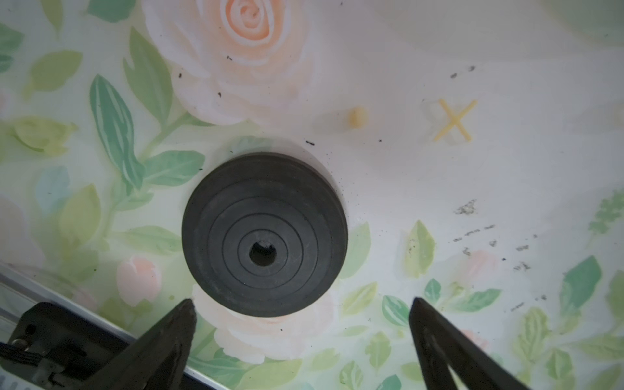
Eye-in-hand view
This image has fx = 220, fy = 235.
The black round ribbed disc width? Report lengths in inches. Number only.
Answer: 4.2
